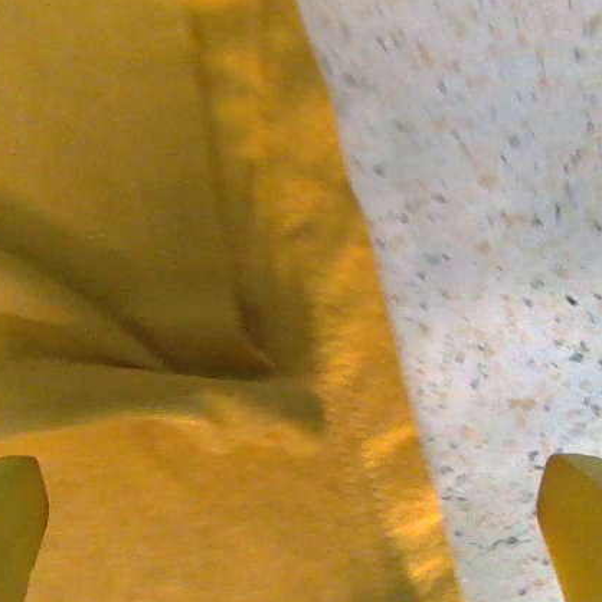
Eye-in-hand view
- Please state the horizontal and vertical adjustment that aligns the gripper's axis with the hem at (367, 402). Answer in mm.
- right: 21 millimeters, down: 23 millimeters
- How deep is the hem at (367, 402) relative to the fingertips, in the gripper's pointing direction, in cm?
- about 5.0 centimeters
